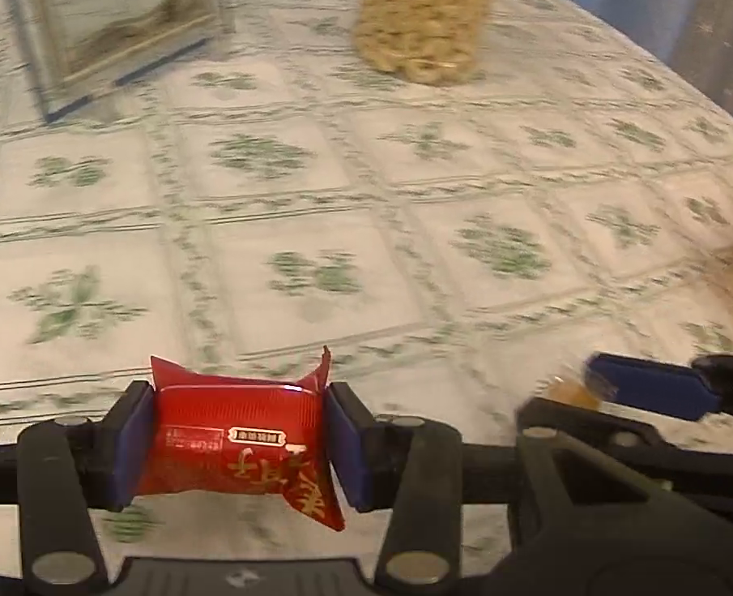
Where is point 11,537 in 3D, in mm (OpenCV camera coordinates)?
(-104, 76, 152)

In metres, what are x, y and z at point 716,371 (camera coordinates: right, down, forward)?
(0.122, 0.027, 0.183)

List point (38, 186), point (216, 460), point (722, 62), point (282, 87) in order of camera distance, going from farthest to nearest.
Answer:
point (722, 62) > point (282, 87) > point (38, 186) > point (216, 460)

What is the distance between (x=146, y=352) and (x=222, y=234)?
71 millimetres

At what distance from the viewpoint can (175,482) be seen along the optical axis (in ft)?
0.439

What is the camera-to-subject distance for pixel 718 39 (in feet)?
3.475

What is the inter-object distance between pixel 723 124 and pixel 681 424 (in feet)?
1.216

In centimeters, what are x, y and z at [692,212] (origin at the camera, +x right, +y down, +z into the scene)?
(22.8, -5.2, 37.1)

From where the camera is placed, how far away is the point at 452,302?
0.874 feet

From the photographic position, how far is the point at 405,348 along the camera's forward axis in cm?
24.3

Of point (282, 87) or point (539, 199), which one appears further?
point (282, 87)

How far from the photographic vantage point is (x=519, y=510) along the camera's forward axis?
0.089 metres

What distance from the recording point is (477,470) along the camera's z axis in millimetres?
99

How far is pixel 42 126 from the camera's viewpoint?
285 millimetres

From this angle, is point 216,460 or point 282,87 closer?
point 216,460

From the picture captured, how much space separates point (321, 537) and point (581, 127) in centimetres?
34.3

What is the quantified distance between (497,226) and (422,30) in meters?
0.162

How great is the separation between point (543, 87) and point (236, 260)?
1.010ft

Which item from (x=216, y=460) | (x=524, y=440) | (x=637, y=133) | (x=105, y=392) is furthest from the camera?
(x=637, y=133)

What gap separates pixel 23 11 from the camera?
0.236 metres

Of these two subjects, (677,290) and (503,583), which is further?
(677,290)

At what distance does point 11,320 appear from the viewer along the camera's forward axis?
20.5 cm

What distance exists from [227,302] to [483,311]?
111mm
